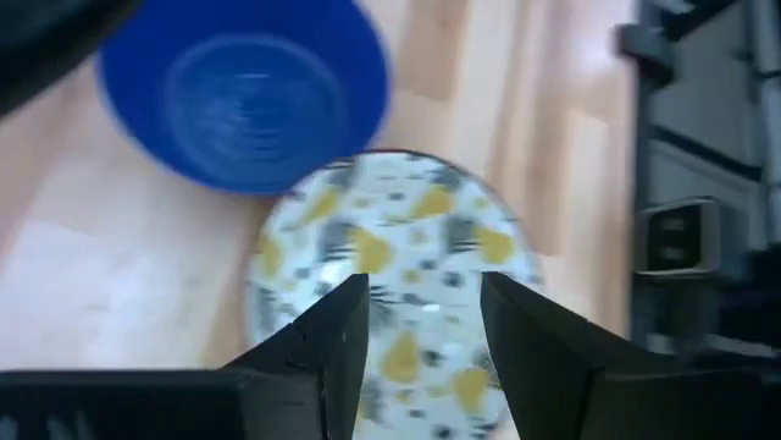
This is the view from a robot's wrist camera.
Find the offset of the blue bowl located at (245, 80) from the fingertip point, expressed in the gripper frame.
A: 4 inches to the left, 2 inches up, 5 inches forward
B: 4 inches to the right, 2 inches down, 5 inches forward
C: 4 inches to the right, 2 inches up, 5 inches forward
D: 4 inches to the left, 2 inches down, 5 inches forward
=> A
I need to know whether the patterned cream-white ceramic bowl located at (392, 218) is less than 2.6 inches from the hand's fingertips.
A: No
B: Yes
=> A
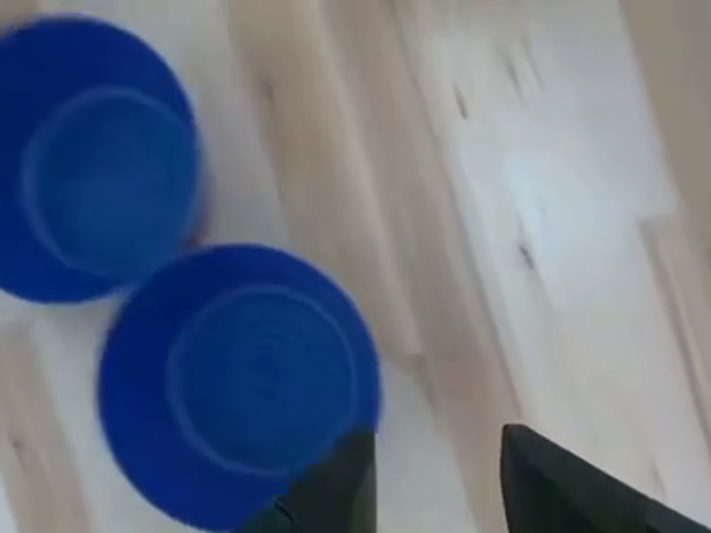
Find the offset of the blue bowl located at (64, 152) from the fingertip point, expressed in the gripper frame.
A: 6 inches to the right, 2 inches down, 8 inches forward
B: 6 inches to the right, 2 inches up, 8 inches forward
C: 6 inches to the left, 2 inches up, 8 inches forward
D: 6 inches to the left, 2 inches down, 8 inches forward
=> C
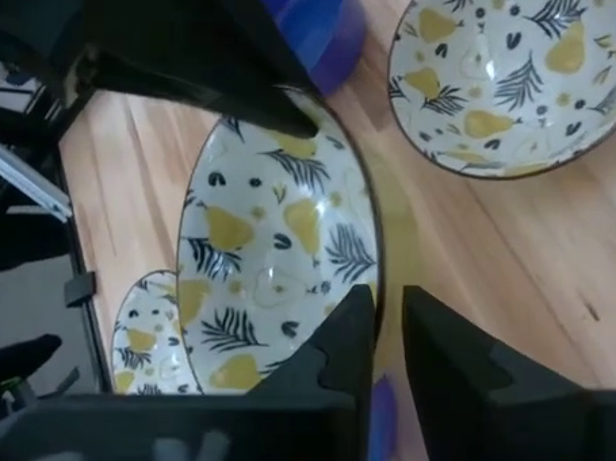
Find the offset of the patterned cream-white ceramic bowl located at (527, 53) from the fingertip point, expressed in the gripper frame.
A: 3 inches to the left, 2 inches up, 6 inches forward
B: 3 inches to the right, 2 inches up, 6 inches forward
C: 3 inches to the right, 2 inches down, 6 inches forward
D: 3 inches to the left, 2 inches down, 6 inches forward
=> B
